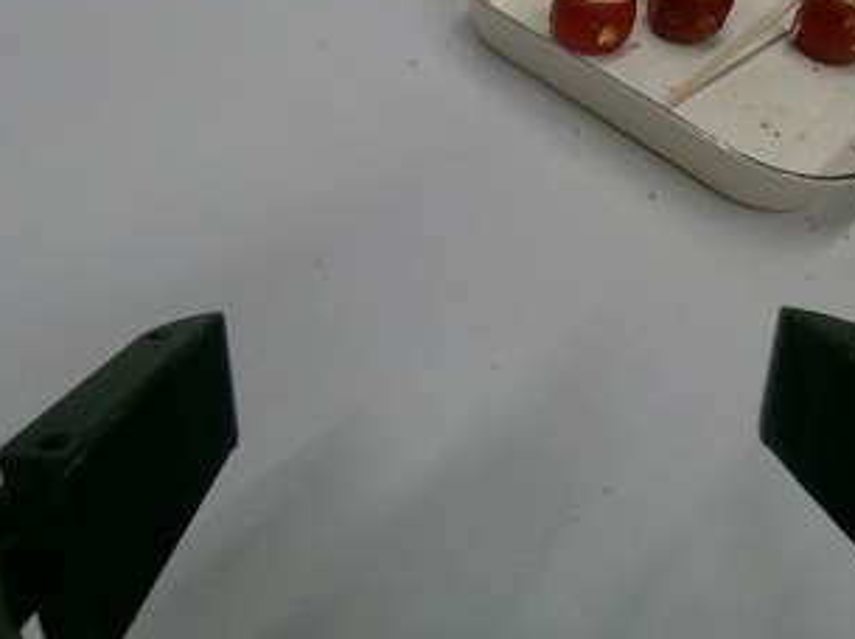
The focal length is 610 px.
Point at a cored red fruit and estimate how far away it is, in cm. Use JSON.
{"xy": [592, 9], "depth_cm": 20.2}
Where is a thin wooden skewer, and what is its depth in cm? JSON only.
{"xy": [688, 85], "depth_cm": 20.8}
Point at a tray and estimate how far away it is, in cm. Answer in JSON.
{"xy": [800, 130], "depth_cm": 19.9}
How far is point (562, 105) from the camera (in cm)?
20.1
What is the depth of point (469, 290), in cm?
15.3
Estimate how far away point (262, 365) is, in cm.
13.6
